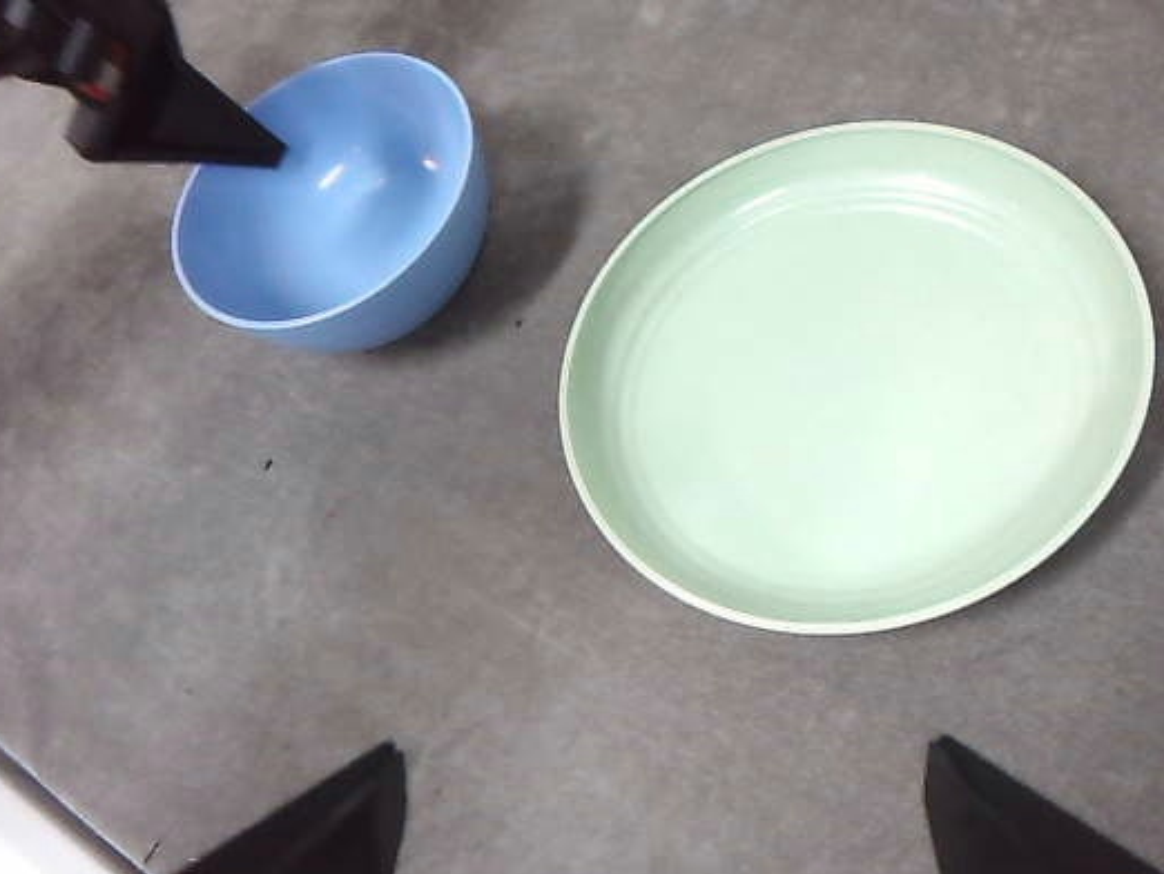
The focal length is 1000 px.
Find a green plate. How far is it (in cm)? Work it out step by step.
Pixel: (859, 368)
Opposite edges: (560, 377), (1153, 377)
Apparent size = 1153 - 560 = 593 px
Actual size ≈ 19.8 cm
Distance from the camera = focal length * actual size / apparent size = 1000 * 19.8 / 593 = 33.4 cm
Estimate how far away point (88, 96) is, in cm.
36.2
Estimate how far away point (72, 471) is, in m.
0.456
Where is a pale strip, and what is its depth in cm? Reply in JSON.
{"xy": [12, 857], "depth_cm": 38.4}
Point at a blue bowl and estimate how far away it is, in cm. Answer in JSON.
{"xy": [337, 201], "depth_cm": 45.5}
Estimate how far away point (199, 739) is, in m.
0.382
